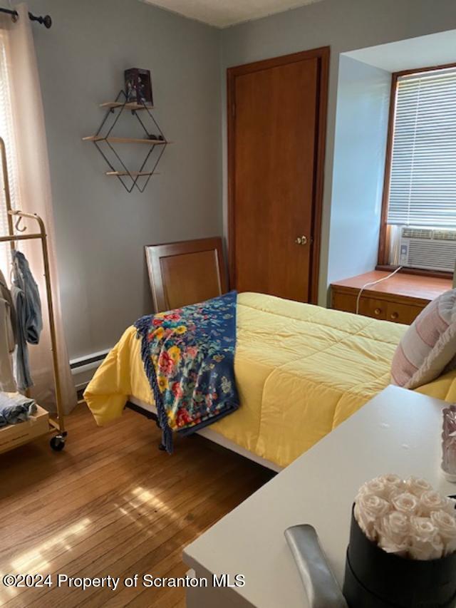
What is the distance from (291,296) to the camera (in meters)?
3.77

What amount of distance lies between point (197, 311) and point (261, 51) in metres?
2.20

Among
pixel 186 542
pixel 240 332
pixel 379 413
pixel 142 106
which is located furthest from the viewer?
pixel 142 106

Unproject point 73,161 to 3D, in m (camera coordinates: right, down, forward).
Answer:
(-1.00, -0.92, 2.99)

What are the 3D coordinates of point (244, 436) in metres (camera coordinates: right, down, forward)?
(0.07, 0.58, 2.04)

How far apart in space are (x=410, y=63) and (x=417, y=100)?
307mm

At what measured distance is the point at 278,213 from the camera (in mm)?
3721

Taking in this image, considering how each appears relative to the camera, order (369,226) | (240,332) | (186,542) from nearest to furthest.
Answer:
(186,542)
(240,332)
(369,226)

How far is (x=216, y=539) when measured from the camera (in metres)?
0.81

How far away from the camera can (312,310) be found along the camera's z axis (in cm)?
278

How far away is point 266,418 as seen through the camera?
6.40 ft

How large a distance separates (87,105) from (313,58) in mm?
1612

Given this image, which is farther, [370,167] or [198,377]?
[370,167]

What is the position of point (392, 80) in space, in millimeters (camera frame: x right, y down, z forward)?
(1300, -1764, 3643)

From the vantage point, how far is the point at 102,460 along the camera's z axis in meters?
2.50

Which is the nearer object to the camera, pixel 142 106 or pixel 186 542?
pixel 186 542

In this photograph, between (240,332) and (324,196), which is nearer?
(240,332)

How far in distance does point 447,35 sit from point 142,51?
199cm

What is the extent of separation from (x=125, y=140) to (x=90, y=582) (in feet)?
8.47

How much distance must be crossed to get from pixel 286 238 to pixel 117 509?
2378 millimetres

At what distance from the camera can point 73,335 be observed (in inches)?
125

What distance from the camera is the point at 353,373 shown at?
1.88 m

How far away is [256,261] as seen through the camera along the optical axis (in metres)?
3.95
